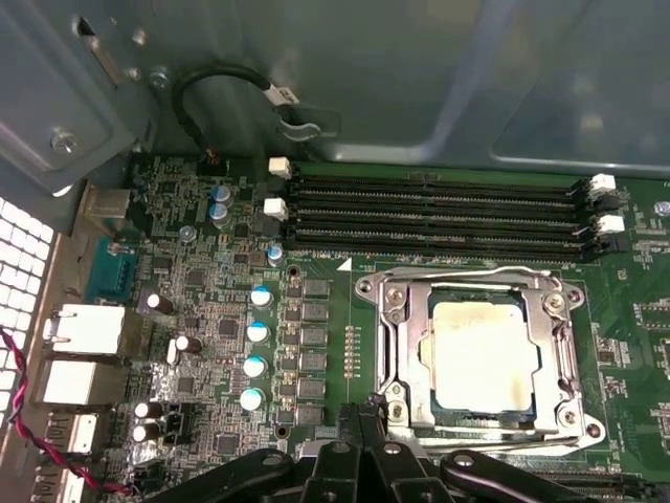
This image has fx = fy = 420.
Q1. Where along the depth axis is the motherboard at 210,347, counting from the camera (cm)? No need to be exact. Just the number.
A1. 18

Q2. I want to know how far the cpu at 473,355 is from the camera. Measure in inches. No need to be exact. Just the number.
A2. 7

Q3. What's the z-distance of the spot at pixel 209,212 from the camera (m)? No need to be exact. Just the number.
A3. 0.19

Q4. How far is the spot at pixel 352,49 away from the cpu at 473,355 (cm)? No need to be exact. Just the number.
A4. 13

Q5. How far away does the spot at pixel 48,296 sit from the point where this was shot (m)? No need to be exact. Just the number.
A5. 0.15

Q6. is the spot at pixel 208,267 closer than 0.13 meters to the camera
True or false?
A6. false

